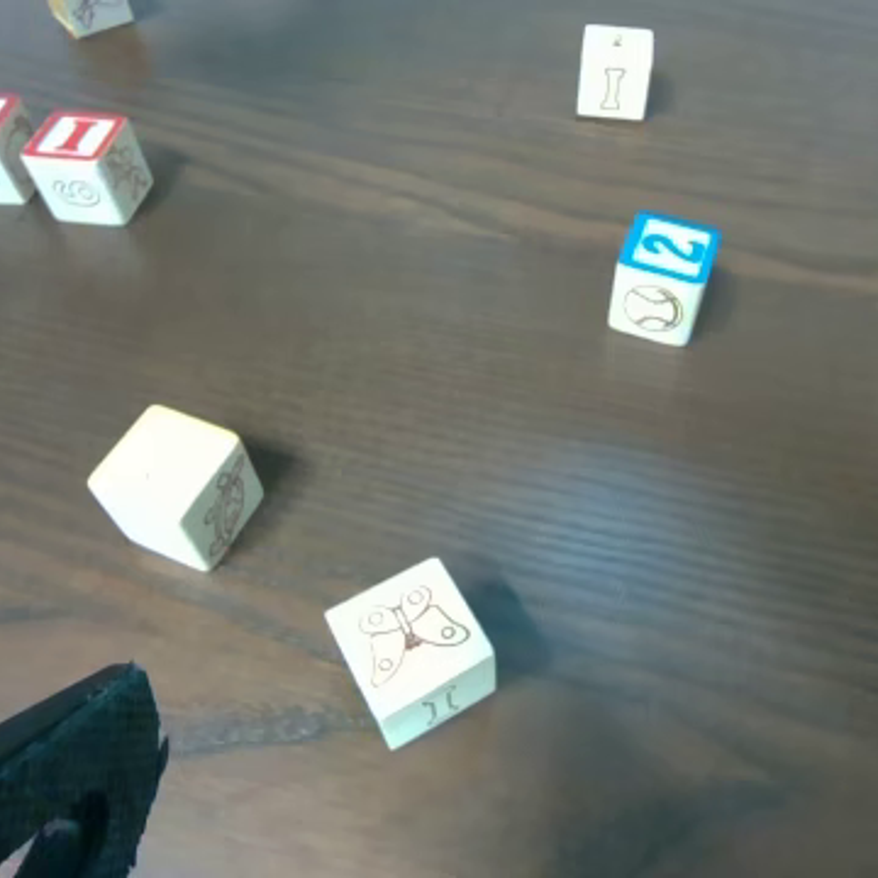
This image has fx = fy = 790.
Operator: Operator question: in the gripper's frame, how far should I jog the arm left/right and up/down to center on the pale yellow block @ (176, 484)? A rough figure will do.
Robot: left: 91 mm, down: 24 mm
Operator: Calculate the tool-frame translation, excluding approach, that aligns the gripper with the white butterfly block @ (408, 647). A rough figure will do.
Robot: left: 28 mm, down: 49 mm
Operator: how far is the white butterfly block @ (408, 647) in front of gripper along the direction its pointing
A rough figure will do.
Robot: 73 mm
